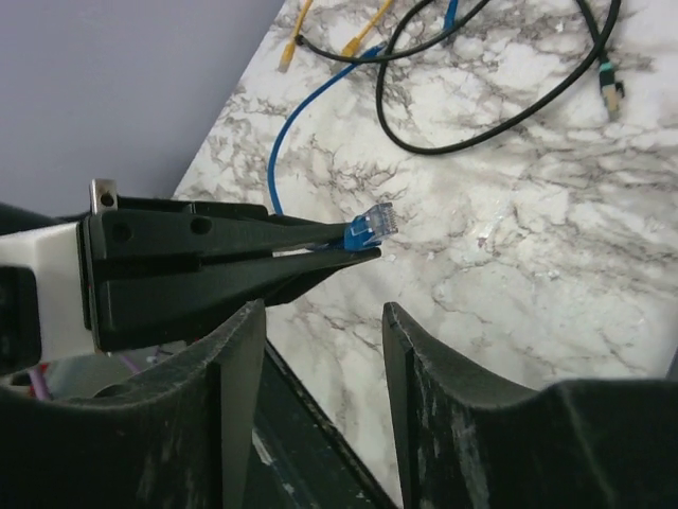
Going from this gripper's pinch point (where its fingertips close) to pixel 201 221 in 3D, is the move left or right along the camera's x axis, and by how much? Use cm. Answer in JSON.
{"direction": "left", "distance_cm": 5.9}

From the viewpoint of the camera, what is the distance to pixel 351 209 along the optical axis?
1.443ft

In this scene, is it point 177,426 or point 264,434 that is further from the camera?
point 264,434

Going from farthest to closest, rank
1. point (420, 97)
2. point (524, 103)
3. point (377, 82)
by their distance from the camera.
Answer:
point (377, 82), point (420, 97), point (524, 103)

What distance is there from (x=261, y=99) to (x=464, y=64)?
32.3 centimetres

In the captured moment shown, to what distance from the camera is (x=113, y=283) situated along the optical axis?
0.171 m

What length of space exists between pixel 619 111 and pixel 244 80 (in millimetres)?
541

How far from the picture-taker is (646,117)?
290mm

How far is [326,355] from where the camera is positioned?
0.406 m

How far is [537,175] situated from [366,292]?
179mm

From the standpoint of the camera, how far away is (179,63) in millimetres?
652

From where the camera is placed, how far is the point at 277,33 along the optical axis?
642 mm

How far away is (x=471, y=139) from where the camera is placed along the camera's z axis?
36.1cm

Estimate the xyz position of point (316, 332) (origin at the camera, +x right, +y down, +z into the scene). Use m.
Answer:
(-0.027, 0.076, 0.423)

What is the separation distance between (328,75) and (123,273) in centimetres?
42.9

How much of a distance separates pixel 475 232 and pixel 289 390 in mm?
240

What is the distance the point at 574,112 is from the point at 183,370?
348 millimetres

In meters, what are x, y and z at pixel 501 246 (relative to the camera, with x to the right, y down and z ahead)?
(0.126, -0.009, 0.329)

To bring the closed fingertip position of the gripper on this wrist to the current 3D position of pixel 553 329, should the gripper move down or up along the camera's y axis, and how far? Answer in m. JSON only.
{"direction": "down", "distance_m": 0.031}

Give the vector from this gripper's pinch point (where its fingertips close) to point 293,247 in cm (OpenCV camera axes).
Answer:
(-1.7, -2.4, 4.7)

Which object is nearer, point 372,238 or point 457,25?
point 372,238

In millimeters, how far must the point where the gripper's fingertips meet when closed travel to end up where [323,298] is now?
282

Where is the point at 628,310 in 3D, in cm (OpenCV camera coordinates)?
(18.5, 3.4, 26.6)

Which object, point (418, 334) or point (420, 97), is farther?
point (420, 97)

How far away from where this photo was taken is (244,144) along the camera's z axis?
1.996 ft

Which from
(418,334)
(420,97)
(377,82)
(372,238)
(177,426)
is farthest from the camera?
(377,82)

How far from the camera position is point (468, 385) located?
0.243ft
